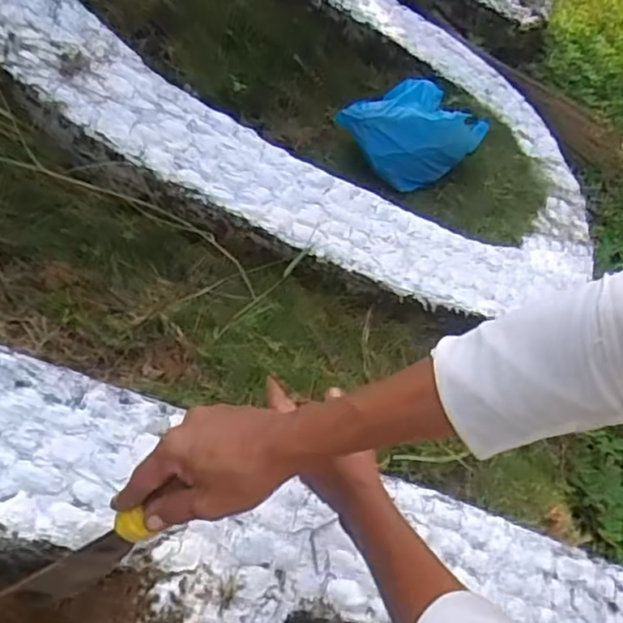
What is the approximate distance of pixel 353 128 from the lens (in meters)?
1.14

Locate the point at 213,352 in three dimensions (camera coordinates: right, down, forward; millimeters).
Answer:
(-117, 49, 817)

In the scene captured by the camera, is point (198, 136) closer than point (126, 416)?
No

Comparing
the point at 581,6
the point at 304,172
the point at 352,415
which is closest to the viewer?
the point at 352,415

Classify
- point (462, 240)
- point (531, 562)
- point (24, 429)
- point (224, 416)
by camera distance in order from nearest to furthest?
point (224, 416), point (24, 429), point (531, 562), point (462, 240)

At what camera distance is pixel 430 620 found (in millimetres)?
359

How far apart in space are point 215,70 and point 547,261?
70.5 centimetres

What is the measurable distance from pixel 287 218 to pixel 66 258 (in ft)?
0.92

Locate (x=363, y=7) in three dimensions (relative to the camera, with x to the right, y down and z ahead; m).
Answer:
(0.106, -0.613, 1.263)

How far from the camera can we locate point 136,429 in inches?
26.68

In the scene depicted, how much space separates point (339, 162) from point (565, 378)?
40.29 inches

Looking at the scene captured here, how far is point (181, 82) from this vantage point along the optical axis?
1.13 m

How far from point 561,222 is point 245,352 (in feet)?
2.42

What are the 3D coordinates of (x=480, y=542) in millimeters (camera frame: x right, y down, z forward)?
(214, 289, 799)

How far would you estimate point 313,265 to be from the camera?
904 mm

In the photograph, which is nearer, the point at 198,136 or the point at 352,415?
the point at 352,415

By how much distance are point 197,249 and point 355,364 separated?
0.27 m

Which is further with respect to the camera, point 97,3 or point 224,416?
point 97,3

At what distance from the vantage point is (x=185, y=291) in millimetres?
869

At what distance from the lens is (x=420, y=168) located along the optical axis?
1.18 m

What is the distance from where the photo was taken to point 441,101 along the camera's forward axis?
1202 mm

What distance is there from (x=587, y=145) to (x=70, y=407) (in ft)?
5.24

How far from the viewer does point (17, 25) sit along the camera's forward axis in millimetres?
838
